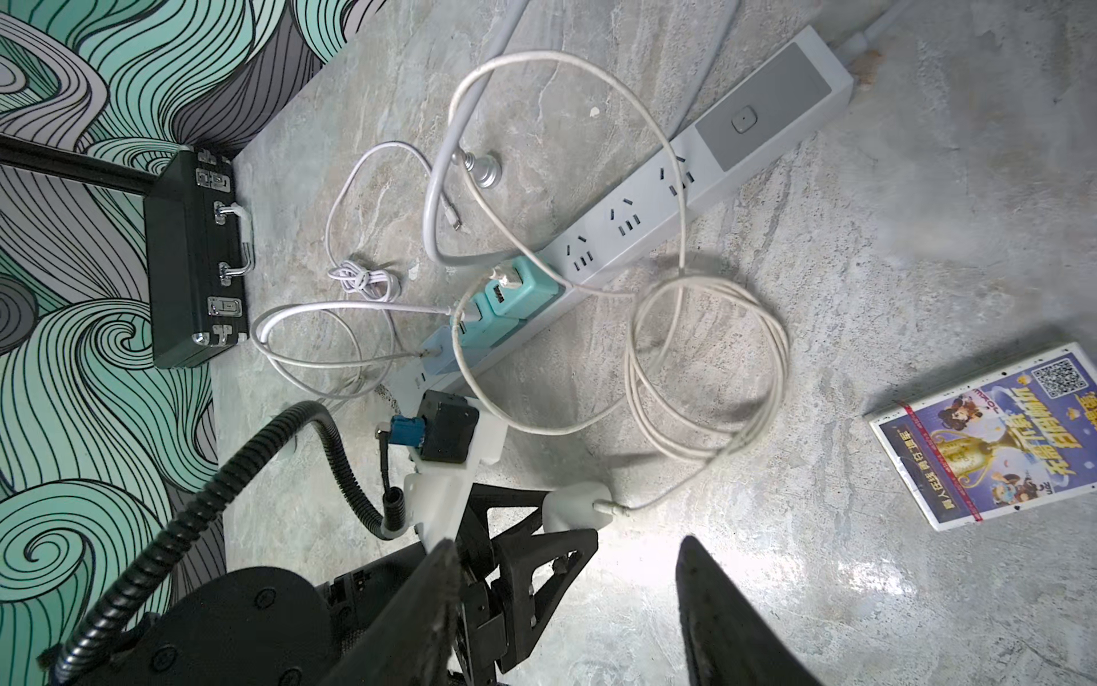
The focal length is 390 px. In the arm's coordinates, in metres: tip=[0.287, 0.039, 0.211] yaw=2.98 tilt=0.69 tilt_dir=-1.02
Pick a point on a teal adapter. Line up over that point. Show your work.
Teal adapter: at (520, 301)
Where the gripper would land: (697, 426)
Gap right in the picture ≈ -0.112 m
Gap up in the picture ≈ 0.082 m
Picture right, in the arm's axes = (cos(yaw), sin(yaw)) = (cos(2.98), sin(2.98)) = (-0.987, 0.161)
Picture up, in the arm's axes = (-sin(yaw), cos(yaw)) = (-0.161, -0.987)
Move = gap right × picture right + gap up × picture up = -0.112 × (-0.987, 0.161) + 0.082 × (-0.161, -0.987) = (0.097, -0.099) m
Target = tip + move = (0.287, 0.039) + (0.097, -0.099) = (0.384, -0.060) m
Distance to move = √(0.097² + (-0.099)²) = 0.139 m
Lined up already (within 0.02 m)? 0.139 ≥ 0.02, so no
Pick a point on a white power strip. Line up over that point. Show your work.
White power strip: at (794, 94)
Where the gripper would land: (697, 426)
Gap right in the picture ≈ 0.061 m
Gap up in the picture ≈ 0.193 m
Picture right, in the arm's axes = (cos(yaw), sin(yaw)) = (cos(2.98), sin(2.98)) = (-0.987, 0.161)
Picture up, in the arm's axes = (-sin(yaw), cos(yaw)) = (-0.161, -0.987)
Move = gap right × picture right + gap up × picture up = 0.061 × (-0.987, 0.161) + 0.193 × (-0.161, -0.987) = (-0.091, -0.181) m
Target = tip + move = (0.287, 0.039) + (-0.091, -0.181) = (0.196, -0.142) m
Distance to move = √((-0.091)² + (-0.181)²) = 0.203 m
Lined up already (within 0.02 m)? 0.203 ≥ 0.02, so no
